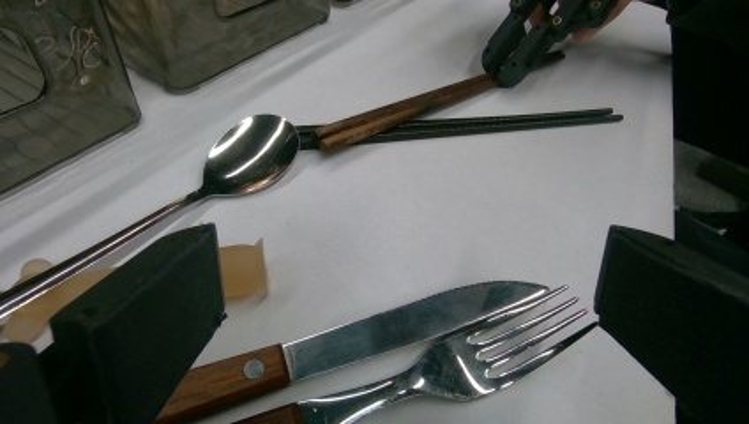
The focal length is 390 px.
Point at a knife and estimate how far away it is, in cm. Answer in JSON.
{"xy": [257, 373], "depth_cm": 11.9}
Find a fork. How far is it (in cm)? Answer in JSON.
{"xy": [458, 373], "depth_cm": 12.9}
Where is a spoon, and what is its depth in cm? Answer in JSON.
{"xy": [251, 156], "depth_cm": 17.6}
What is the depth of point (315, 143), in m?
0.200
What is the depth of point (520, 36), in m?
0.259
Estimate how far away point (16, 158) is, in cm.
15.1
